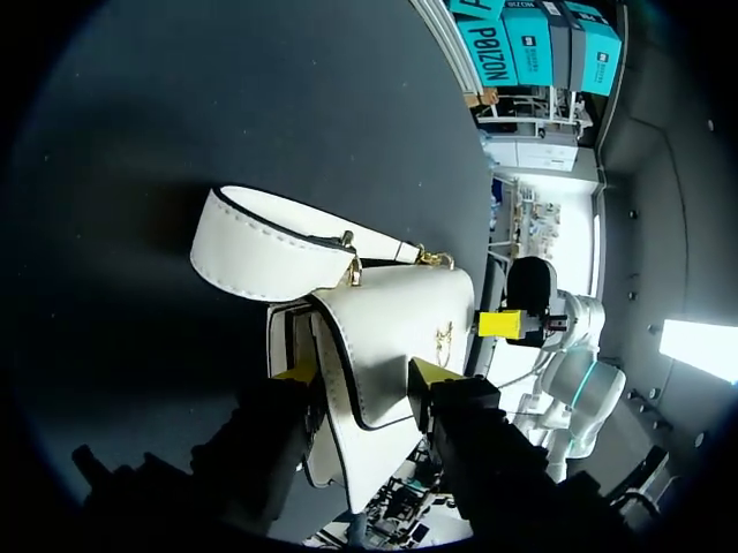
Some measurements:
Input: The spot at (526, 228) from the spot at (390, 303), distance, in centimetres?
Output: 536.4 cm
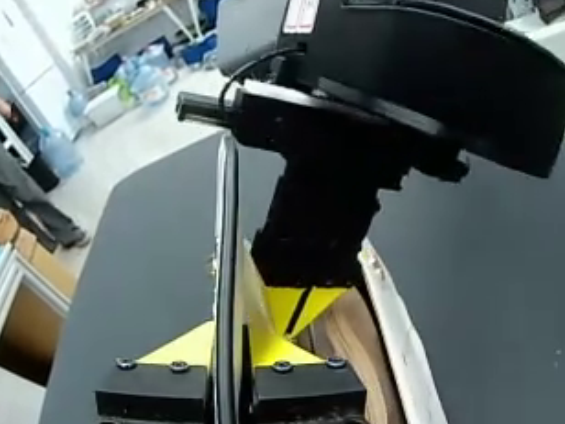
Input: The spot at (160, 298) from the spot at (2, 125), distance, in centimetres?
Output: 363.1 cm
